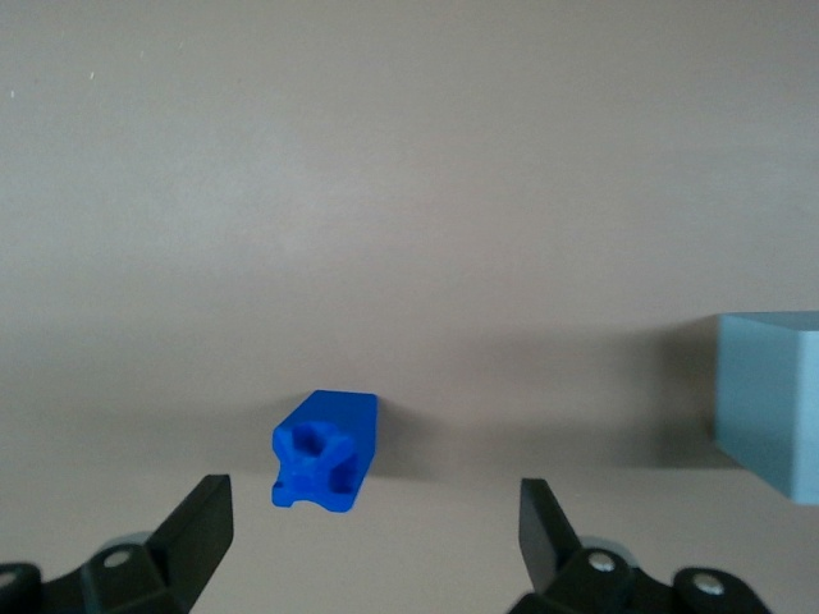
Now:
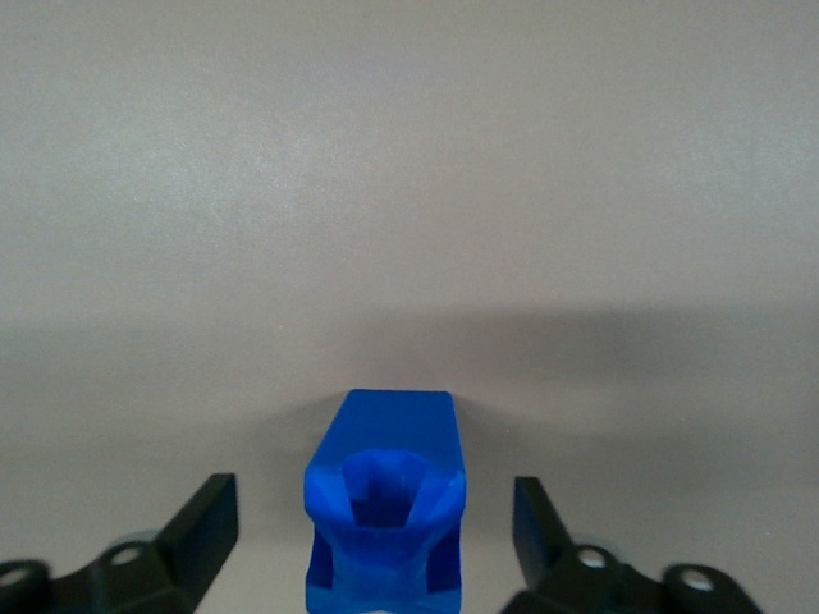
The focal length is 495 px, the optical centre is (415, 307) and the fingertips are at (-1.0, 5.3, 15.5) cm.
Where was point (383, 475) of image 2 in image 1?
[316, 435]
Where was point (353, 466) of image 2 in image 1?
[300, 430]
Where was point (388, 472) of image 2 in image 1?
[319, 434]
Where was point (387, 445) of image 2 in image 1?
[321, 420]
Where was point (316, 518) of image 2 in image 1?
[278, 454]
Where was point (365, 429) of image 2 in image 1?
[312, 412]
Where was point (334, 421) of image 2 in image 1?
[297, 407]
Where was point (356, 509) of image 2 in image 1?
[297, 450]
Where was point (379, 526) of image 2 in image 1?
[307, 457]
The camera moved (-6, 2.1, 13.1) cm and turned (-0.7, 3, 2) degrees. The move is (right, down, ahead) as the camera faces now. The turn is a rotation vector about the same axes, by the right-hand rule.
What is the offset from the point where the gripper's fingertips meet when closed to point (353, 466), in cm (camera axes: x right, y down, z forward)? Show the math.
Same point in image 1: (300, 430)
Lens distortion: small
Corrected for the turn = (300, 430) rotated by (0.7, -3, -2) degrees = (277, 430)
Parallax in x = 277 - 353 = -76 px
Pixels from centre = 277 - 415 = -138 px
Depth = (focal length · move right - pixels from centre · move ahead) / parallax = (495 · (-6) - (-138) · 13.1) / (-76) = (-2970 - (-1807.8)) / (-76) = -1162.2 / (-76) = 15.3 cm
Right of the camera = (x - centre x) · depth / focal length = (353 - 415) · 15.3 / 495 = -1.9 cm
Down from the camera = (y - centre y) · depth / focal length = (466 - 307) · 15.3 / 495 = 4.9 cm
From the fingertips = (right, down, depth) - fingertips = (-1.9, 4.9, 15.3) - (-1.0, 5.3, 15.5) = (-0.9, -0.4, -0.2) cm
Between the fingers? yes
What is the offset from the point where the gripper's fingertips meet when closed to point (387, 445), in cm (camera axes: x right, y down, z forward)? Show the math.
Same point in image 1: (321, 420)
Lens distortion: small
Corrected for the turn = (321, 420) rotated by (0.7, -3, -2) degrees = (298, 419)
Parallax in x = 298 - 387 = -89 px
Pixels from centre = 298 - 415 = -117 px
Depth = (focal length · move right - pixels from centre · move ahead) / parallax = (495 · (-6) - (-117) · 13.1) / (-89) = (-2970 - (-1532.7)) / (-89) = -1437.3 / (-89) = 16.1 cm
Right of the camera = (x - centre x) · depth / focal length = (387 - 415) · 16.1 / 495 = -0.9 cm
Down from the camera = (y - centre y) · depth / focal length = (445 - 307) · 16.1 / 495 = 4.5 cm
From the fingertips = (right, down, depth) - fingertips = (-0.9, 4.5, 16.1) - (-1.0, 5.3, 15.5) = (0.1, -0.8, 0.6) cm
Between the fingers? maybe
